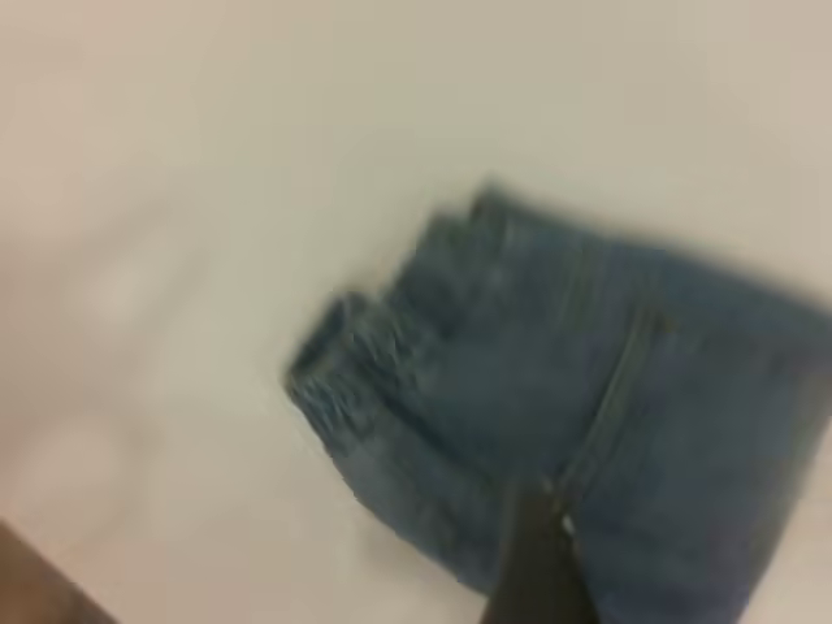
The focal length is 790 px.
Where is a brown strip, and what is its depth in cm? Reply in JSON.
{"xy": [33, 586], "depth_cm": 44.7}
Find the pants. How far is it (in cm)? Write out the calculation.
Pixel: (586, 390)
Edge pixels: (313, 332), (797, 495)
Apparent size = sqrt((797 - 313)^2 + (495 - 332)^2) = 511 px
True size ≈ 28.7 cm
Distance = focal length * true size / apparent size = 790 * 28.7 / 511 = 44.4 cm
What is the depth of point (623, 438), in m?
0.446
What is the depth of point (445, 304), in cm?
46.0
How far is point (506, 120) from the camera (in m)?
0.473
